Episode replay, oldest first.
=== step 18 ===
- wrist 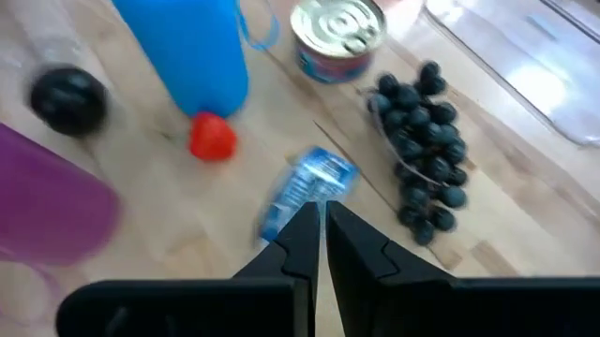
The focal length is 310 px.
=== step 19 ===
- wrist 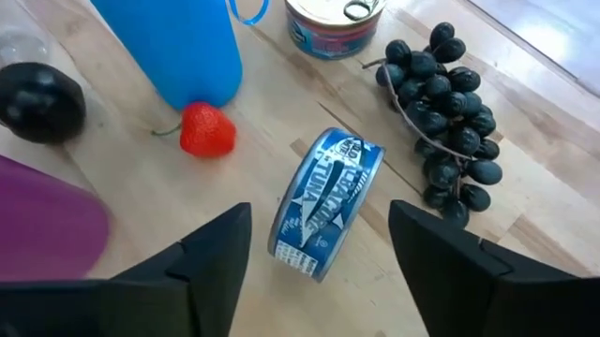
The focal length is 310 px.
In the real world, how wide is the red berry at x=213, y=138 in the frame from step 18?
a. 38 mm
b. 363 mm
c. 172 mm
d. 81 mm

a. 38 mm

